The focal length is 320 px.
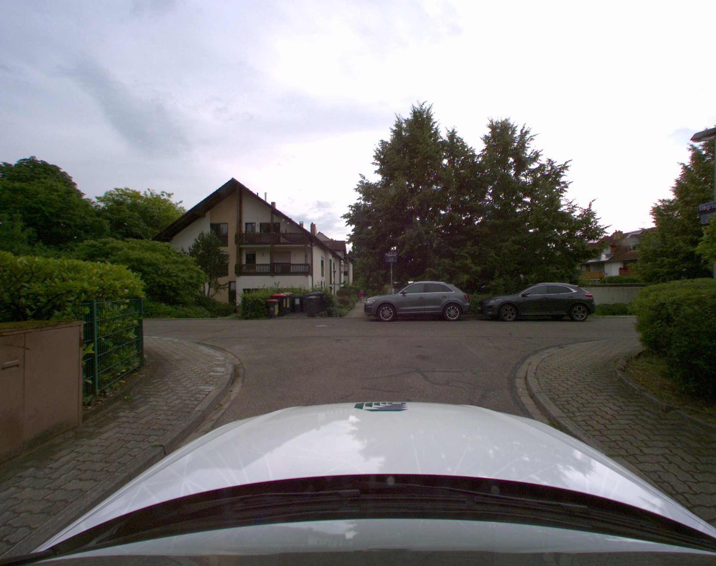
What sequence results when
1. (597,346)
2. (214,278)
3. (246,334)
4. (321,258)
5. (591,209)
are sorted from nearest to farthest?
(597,346) < (246,334) < (591,209) < (214,278) < (321,258)

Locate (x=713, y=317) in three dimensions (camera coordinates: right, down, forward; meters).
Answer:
(4.16, 0.39, 3.45)

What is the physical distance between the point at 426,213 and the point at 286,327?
34.4ft

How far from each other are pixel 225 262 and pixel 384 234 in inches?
774

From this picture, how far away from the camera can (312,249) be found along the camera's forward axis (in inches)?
1190

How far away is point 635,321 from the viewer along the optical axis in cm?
411

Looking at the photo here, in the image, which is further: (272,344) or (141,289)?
(272,344)

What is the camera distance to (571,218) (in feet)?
49.4

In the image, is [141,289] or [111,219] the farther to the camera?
[111,219]

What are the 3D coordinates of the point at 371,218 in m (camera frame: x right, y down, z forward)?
(0.77, -3.62, 17.86)

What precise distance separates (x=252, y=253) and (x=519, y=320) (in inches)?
995

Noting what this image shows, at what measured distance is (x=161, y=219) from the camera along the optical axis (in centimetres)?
4301

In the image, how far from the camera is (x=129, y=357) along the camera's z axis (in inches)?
186

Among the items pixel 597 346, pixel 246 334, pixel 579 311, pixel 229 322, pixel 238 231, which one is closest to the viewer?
pixel 597 346

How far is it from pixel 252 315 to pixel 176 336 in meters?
5.11

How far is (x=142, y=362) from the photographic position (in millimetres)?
5141

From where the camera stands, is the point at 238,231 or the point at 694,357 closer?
the point at 694,357

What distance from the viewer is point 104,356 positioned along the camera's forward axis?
3.94 m

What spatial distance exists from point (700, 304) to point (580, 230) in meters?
15.5

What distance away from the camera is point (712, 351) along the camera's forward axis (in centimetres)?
329

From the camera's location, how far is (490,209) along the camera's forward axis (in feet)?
53.2

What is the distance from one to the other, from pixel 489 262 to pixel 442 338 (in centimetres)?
939

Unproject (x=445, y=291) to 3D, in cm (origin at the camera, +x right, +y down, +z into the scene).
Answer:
(351, 32, 1243)
